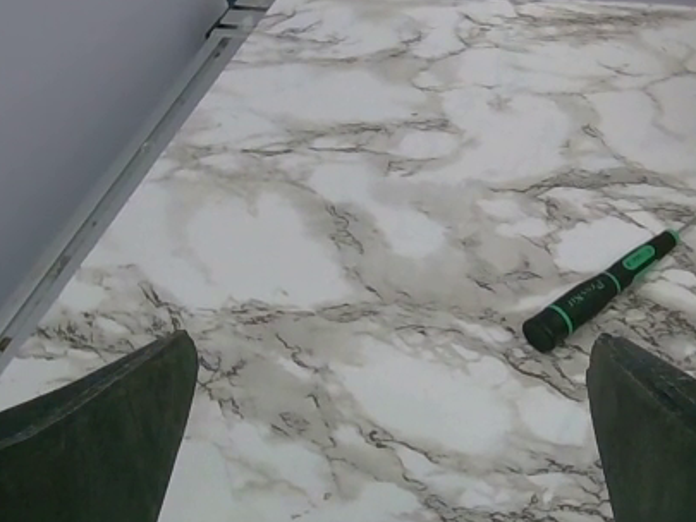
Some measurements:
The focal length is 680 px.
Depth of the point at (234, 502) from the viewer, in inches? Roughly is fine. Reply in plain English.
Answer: The camera is separated from the point at (234, 502) by 11in.
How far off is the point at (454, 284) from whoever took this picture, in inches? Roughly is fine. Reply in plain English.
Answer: The estimated depth of the point at (454, 284) from the camera is 13in.
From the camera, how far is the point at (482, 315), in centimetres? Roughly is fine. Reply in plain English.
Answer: The point at (482, 315) is at a depth of 31cm.
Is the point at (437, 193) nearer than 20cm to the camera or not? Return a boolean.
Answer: false
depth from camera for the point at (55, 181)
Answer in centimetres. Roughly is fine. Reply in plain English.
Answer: The range from the camera to the point at (55, 181) is 42cm.
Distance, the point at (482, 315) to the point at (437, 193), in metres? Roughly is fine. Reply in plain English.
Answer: The straight-line distance between the point at (482, 315) and the point at (437, 193) is 0.09m.
